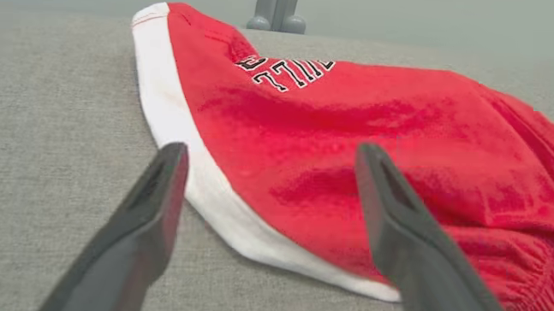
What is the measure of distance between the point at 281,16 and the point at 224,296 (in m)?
0.608

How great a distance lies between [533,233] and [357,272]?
0.274 ft

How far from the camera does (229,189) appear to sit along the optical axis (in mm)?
188

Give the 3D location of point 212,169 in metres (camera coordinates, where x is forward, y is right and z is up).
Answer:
(0.201, -0.031, -0.007)

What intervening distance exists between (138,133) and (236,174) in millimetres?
72

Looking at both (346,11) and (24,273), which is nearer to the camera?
(24,273)

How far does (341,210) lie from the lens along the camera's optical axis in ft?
0.605

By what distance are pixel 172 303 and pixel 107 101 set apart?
13.7 cm

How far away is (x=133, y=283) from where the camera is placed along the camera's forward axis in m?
0.074

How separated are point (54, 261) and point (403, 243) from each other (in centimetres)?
14.6

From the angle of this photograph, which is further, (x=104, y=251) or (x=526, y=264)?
(x=526, y=264)

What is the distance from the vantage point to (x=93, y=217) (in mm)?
186

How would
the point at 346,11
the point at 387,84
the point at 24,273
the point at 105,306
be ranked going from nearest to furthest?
the point at 105,306 → the point at 24,273 → the point at 387,84 → the point at 346,11

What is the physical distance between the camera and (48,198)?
0.616 ft

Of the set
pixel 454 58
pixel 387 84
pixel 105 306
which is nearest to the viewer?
pixel 105 306

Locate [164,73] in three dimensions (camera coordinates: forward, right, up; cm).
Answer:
(23.9, -6.6, 4.8)

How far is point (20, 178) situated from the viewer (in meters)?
0.192

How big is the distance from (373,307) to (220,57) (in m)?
0.153

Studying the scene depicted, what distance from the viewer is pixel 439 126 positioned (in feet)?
0.721

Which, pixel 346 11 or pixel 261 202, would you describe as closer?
pixel 261 202

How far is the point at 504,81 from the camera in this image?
38.8 cm

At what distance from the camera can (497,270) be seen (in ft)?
0.584

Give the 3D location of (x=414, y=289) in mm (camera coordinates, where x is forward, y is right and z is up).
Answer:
(77, 25, -24)
